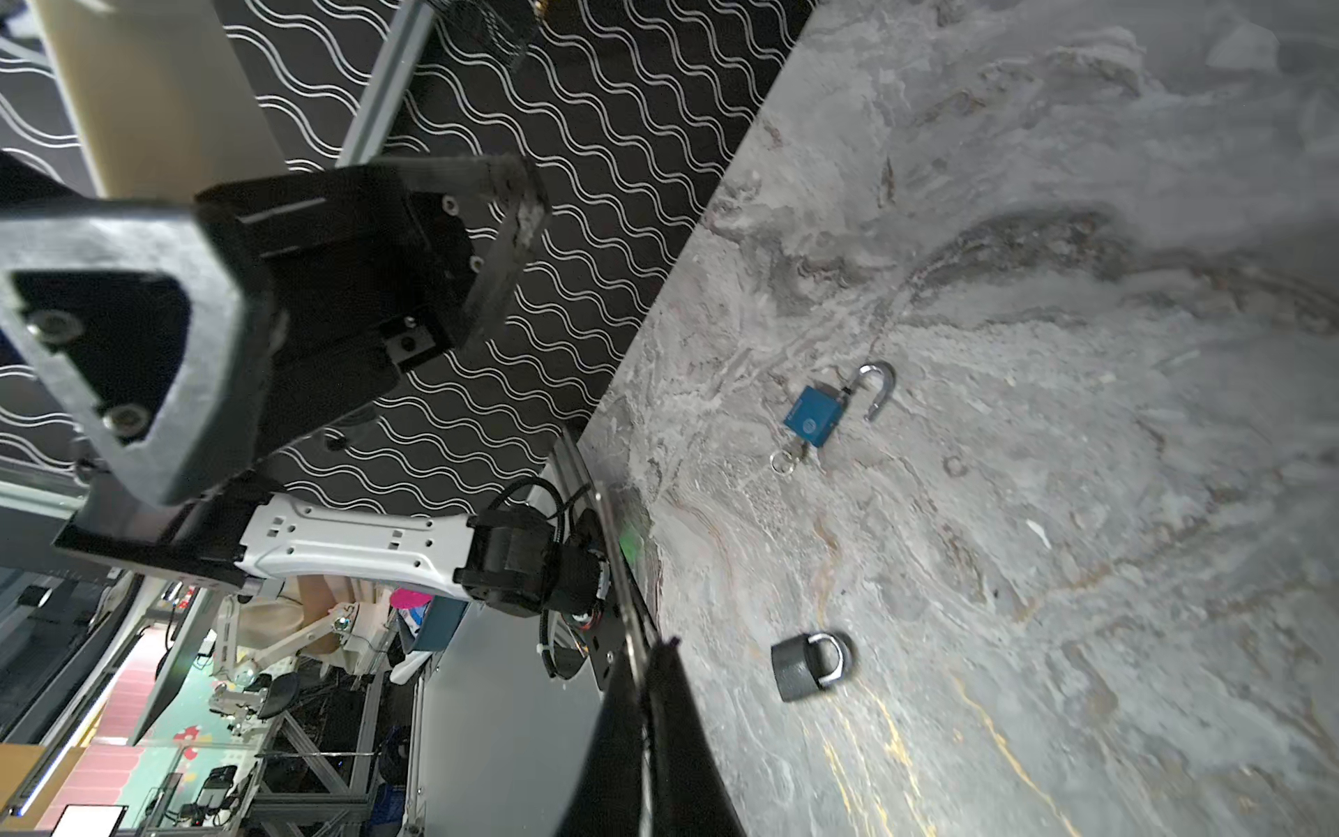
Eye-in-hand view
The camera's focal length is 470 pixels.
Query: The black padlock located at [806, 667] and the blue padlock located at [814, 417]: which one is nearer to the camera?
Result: the black padlock
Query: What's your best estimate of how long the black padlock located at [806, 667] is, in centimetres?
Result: approximately 5.3 centimetres
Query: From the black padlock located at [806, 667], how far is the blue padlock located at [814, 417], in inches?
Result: approximately 6.2 inches
